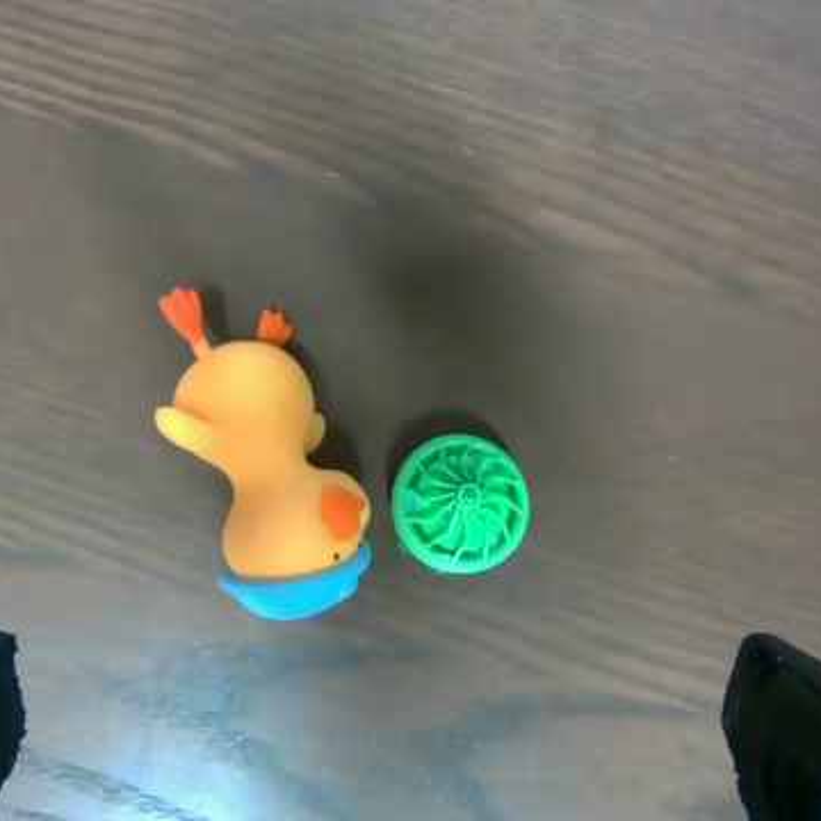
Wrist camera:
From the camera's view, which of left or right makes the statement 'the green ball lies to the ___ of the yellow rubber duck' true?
right
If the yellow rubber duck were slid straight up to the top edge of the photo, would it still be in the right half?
no
